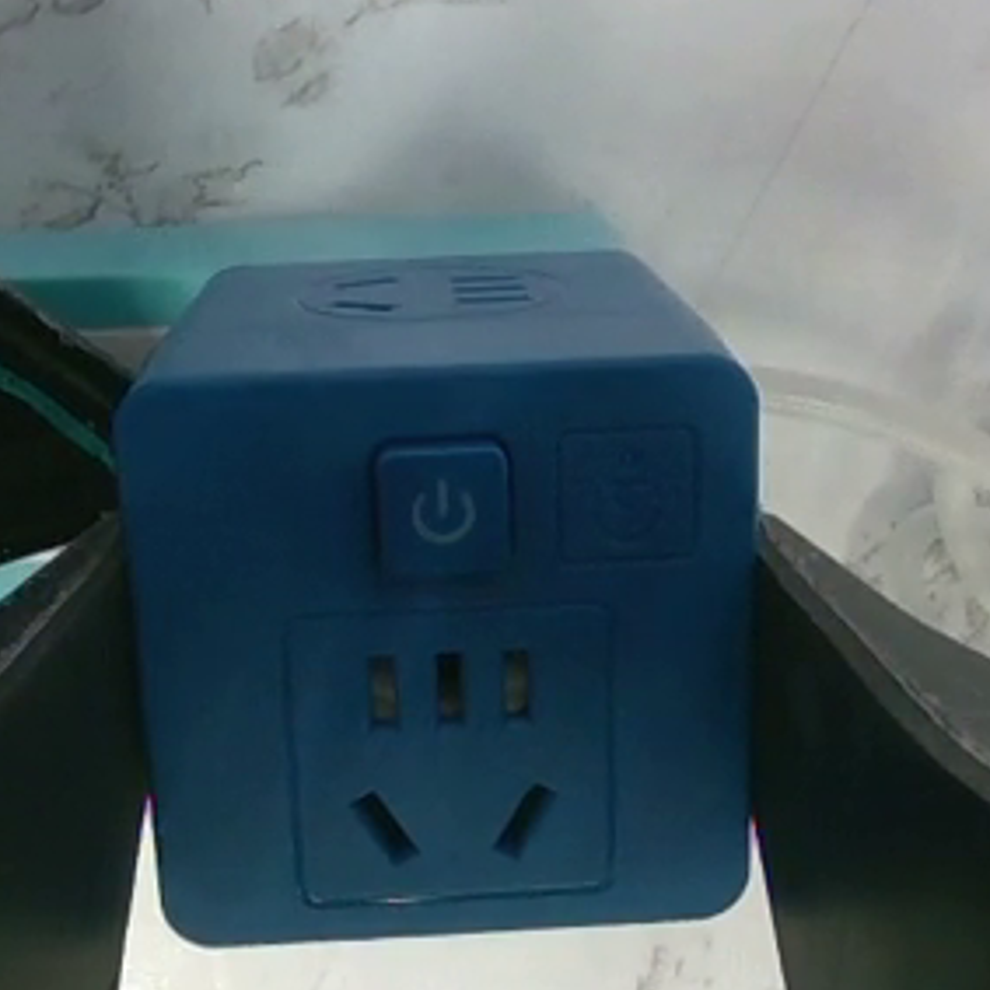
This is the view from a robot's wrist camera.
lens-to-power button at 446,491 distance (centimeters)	12.4
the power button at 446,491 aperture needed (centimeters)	1.2
